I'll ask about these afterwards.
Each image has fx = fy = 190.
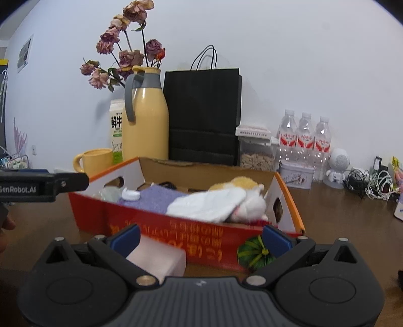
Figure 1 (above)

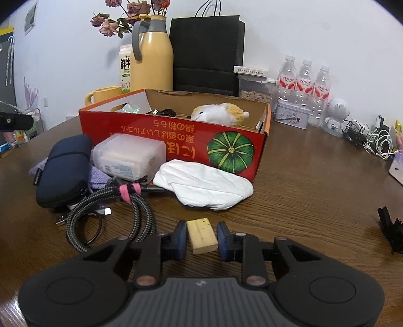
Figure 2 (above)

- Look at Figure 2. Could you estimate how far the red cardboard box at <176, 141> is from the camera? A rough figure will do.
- 25 centimetres.
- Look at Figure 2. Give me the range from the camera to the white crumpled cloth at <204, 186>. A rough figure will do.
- 20 centimetres.
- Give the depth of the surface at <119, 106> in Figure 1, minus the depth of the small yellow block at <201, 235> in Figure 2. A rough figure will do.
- 43 centimetres.
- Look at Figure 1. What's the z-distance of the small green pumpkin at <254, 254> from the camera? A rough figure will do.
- 19 centimetres.
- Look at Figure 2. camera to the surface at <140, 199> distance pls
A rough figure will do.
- 18 centimetres.
